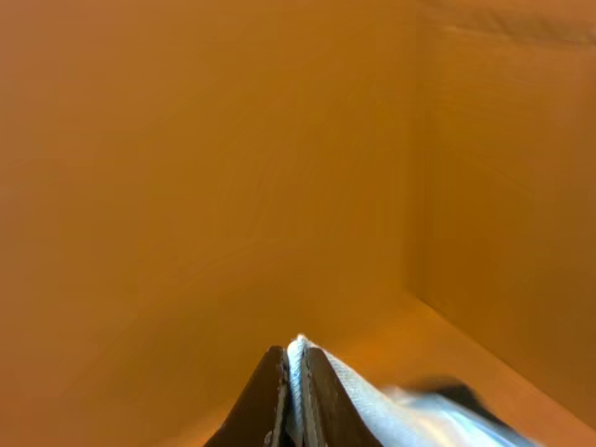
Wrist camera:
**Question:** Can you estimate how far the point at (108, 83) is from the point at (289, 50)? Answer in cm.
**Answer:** About 15.1 cm.

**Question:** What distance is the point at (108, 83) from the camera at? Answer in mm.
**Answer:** Around 293 mm.

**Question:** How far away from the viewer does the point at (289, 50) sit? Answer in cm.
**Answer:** The camera is 34.8 cm from the point at (289, 50).

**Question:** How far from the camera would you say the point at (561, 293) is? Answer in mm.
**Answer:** 387 mm or so.

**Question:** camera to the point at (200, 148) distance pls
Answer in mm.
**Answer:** Around 345 mm.

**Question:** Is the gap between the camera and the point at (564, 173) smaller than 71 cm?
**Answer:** yes

